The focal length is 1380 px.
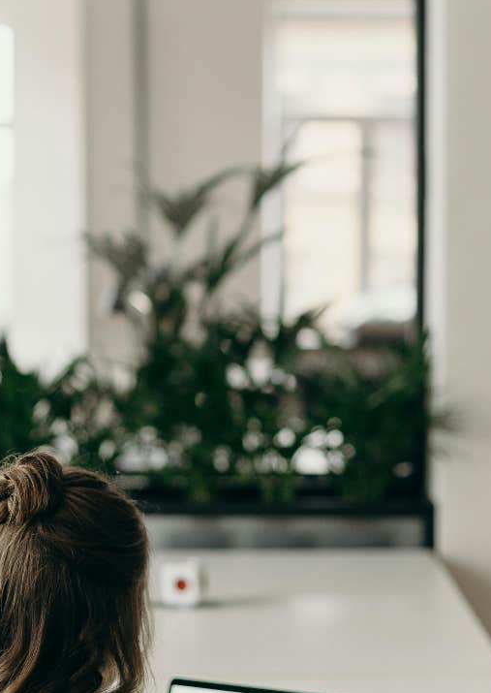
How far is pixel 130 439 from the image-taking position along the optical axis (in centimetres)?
314

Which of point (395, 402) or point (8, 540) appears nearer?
point (8, 540)

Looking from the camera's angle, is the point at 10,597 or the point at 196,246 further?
the point at 196,246

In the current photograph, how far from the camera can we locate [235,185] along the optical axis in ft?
11.0

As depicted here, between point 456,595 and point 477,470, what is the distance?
468 millimetres

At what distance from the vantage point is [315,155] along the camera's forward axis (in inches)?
132

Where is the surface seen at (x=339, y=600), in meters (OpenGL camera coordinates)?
(0.18, -0.49, -2.68)

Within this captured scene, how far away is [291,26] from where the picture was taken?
3508 mm

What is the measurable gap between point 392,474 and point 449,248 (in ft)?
1.77

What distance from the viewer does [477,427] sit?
3109 mm

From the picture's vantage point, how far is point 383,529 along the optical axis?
3139 mm

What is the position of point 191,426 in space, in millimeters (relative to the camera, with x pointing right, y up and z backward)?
(-123, -182, -3135)

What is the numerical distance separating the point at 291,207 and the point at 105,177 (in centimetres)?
46

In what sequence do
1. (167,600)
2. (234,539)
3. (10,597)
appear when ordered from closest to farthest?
(10,597) < (167,600) < (234,539)

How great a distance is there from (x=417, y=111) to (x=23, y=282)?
103 centimetres

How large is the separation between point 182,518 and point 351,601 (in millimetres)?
595

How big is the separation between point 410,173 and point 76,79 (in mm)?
842

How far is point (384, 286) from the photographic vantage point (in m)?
3.36

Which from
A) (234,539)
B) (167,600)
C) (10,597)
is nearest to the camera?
(10,597)

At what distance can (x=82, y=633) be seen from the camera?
3.93 ft

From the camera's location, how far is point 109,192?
336 centimetres

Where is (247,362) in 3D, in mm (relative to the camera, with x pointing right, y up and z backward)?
(4, -35, -3167)

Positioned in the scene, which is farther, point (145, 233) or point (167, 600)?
point (145, 233)
